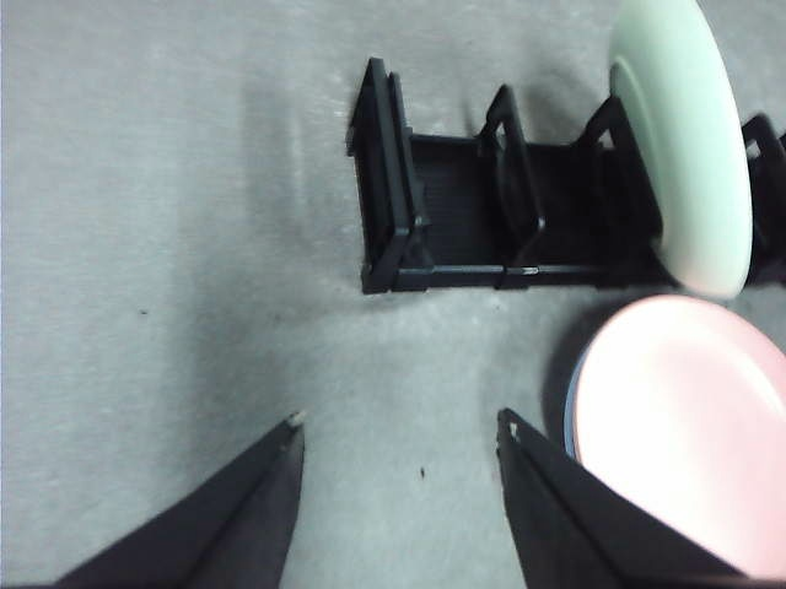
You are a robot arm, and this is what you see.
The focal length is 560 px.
Sweeping sideways from the photo's centre, which direction gets you to the edge without ever passing the pink plate at [680, 417], right or left?
1) left
2) right
-> 1)
To drop the green plate at [688, 135] out of the shot soonest, which way should the camera pan, left or right?
1) left
2) right
-> 1)
